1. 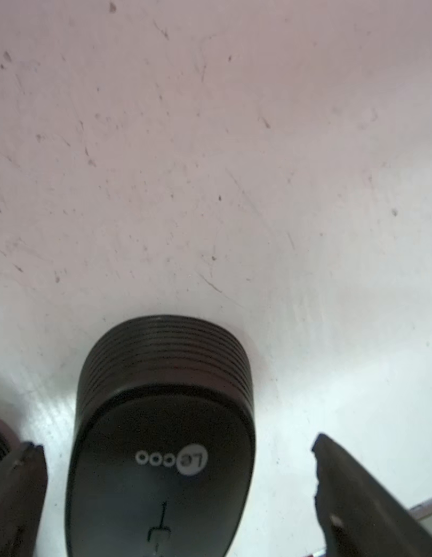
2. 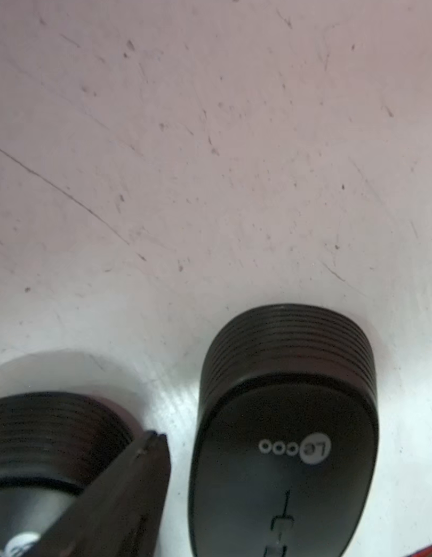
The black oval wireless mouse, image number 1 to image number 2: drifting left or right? right
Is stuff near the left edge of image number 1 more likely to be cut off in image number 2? no
